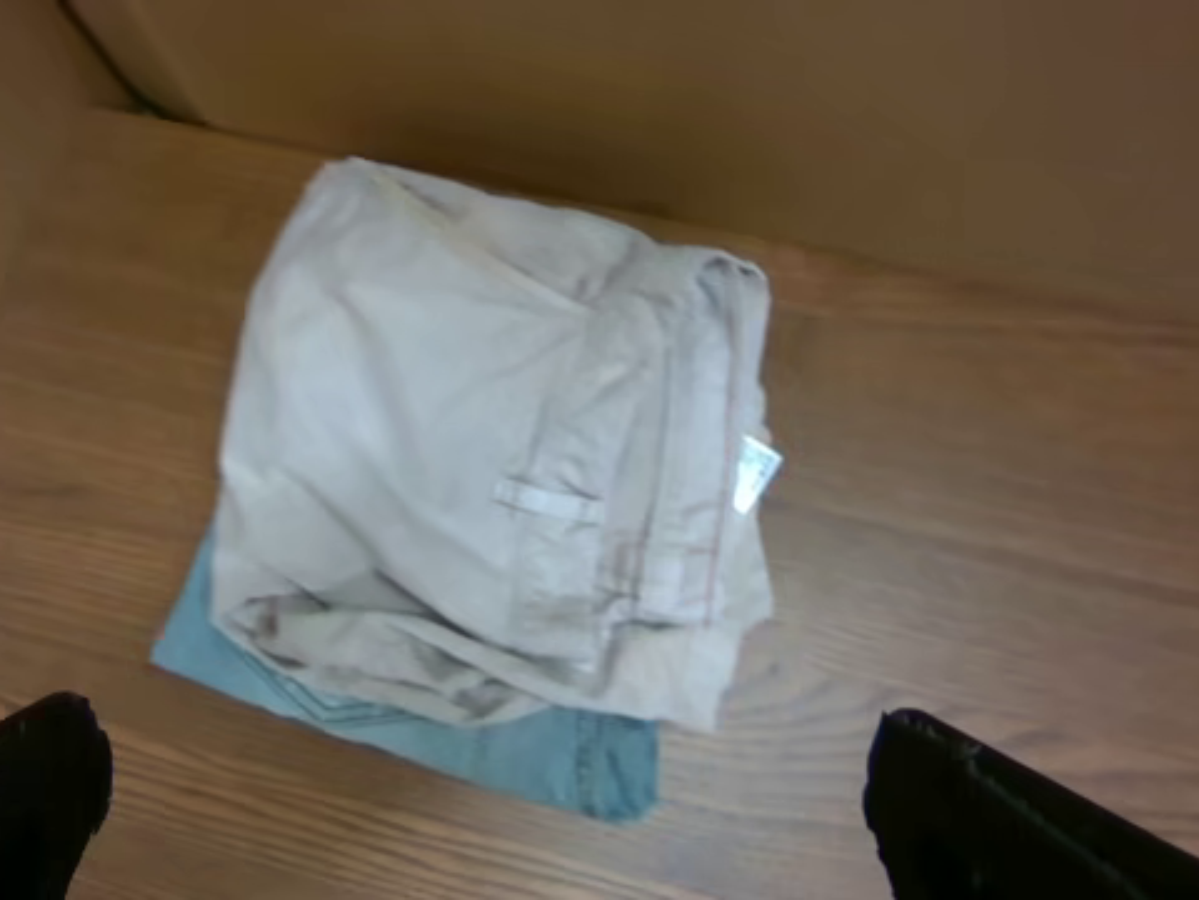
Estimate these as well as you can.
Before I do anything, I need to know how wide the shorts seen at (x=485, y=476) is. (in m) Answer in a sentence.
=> The real-world width of the shorts seen at (x=485, y=476) is close to 0.290 m.
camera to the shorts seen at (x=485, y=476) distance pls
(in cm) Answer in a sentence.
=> In camera coordinates, the shorts seen at (x=485, y=476) has a depth of 40.0 cm.
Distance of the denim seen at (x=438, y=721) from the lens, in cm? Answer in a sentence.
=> The camera is separated from the denim seen at (x=438, y=721) by 39.1 cm.
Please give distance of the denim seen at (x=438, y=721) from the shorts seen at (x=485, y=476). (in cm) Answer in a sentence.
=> Going straight from the denim seen at (x=438, y=721) to the shorts seen at (x=485, y=476) covers 12.0 cm.
